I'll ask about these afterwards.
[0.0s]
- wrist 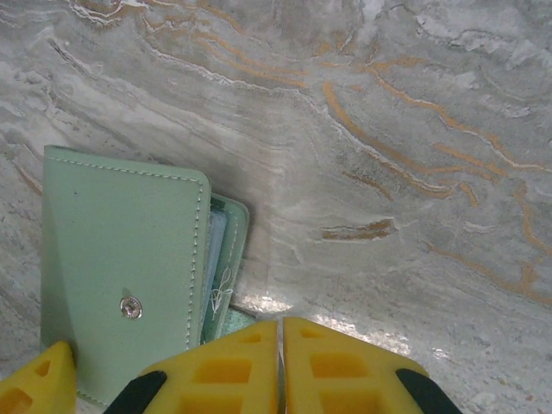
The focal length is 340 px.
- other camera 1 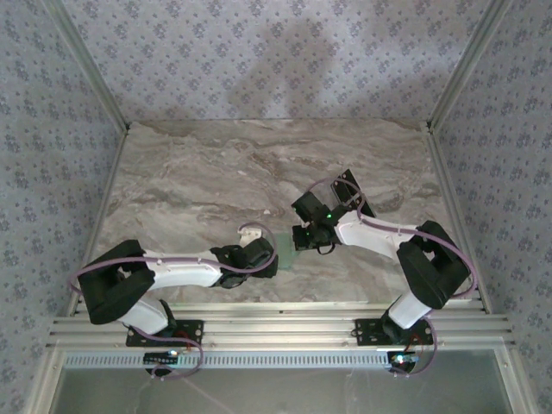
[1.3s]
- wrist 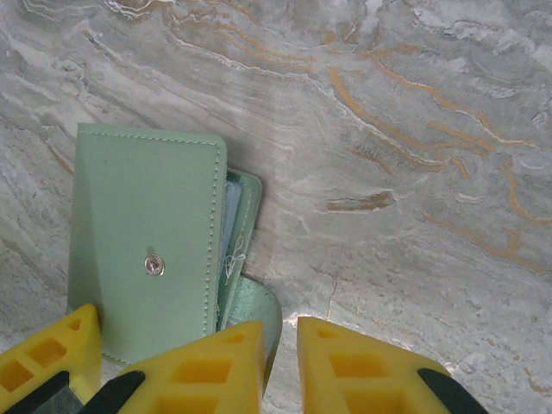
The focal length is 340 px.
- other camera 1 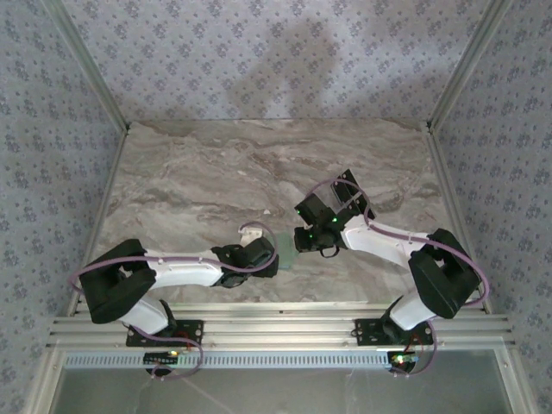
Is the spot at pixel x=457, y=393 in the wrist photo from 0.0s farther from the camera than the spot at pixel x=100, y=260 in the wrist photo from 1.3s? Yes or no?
no
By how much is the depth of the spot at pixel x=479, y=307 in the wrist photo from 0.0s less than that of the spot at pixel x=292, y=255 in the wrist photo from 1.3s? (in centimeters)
2.7 cm
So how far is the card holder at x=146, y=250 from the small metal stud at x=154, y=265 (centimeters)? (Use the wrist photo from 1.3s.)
about 0.6 cm
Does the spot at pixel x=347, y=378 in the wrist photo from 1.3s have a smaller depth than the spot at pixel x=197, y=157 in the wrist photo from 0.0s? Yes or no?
yes
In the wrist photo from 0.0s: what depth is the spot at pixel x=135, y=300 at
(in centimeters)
about 11.5 cm
